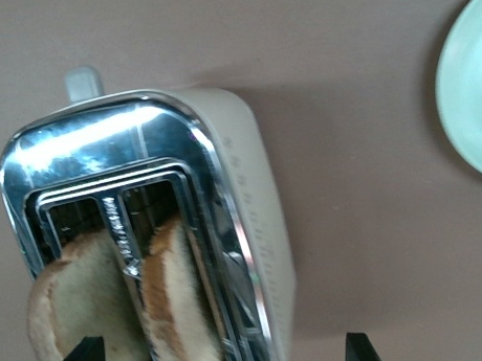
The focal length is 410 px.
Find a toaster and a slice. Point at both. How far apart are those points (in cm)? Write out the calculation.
Toaster: pixel (116, 162), depth ≈ 23.9 cm
Slice: pixel (79, 296), depth ≈ 24.7 cm
Gap in the image plane ≈ 8.5 cm
Depth gap = 24.7 - 23.9 = 0.8 cm
Total distance = sqrt(gap in the image plane^2 + depth gap^2) = sqrt(8.5^2 + 0.8^2) = 8.5 cm
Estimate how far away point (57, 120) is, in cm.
24.3
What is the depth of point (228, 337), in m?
0.267
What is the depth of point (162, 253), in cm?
23.0
